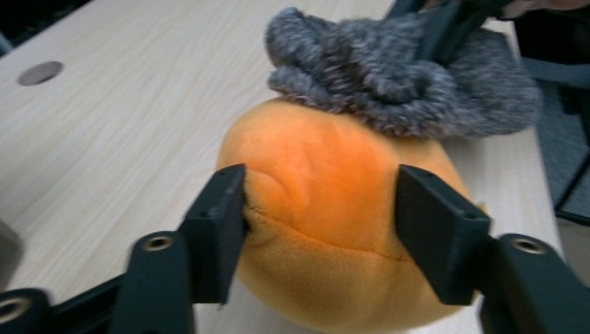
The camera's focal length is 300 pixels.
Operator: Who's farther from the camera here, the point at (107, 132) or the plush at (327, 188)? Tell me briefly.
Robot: the point at (107, 132)
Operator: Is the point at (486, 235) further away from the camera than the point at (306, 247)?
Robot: No
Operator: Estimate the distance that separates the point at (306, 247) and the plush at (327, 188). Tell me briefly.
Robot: Somewhere around 1.9 cm.
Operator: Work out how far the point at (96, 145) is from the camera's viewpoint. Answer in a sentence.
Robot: It's roughly 27.1 cm from the lens.
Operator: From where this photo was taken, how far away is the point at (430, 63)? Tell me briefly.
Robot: Maybe 12.2 cm.
